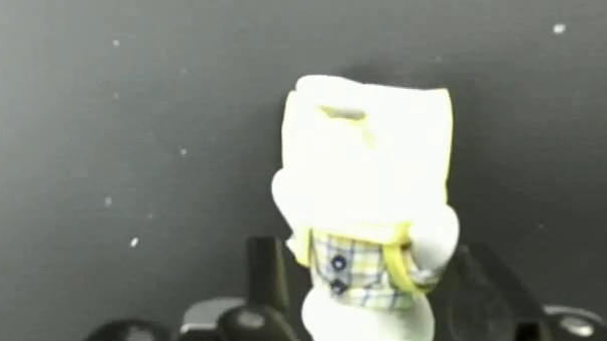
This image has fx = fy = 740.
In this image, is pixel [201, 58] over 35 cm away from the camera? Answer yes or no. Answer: No.
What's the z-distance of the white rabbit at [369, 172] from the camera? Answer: The camera is 16.8 cm from the white rabbit at [369, 172].
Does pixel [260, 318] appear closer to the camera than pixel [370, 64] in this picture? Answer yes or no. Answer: Yes.
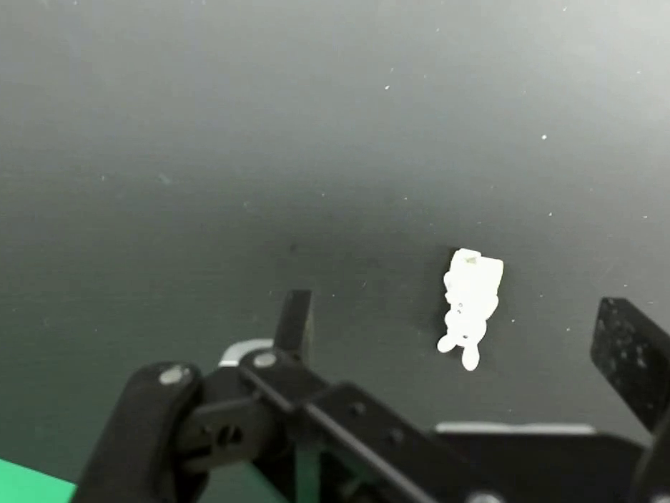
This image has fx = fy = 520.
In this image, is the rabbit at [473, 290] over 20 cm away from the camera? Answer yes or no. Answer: Yes.
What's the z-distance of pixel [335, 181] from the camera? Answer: The camera is 41.4 cm from pixel [335, 181].
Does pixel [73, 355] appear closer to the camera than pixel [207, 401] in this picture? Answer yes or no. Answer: No.
